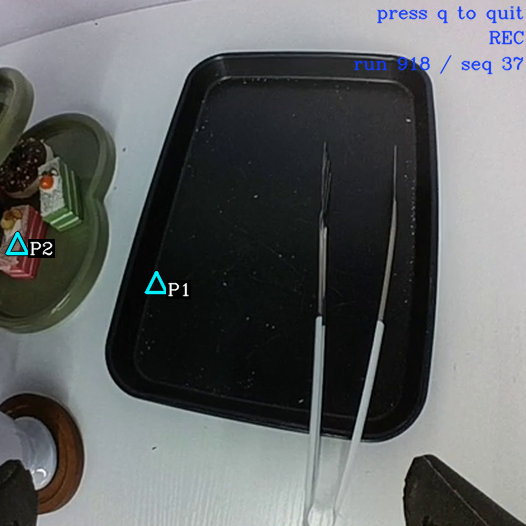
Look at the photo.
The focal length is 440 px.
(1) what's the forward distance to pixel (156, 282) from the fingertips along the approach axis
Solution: About 26.5 cm
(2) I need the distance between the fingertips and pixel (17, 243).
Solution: About 35.3 cm
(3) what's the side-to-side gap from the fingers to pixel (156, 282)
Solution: 5.3 cm left
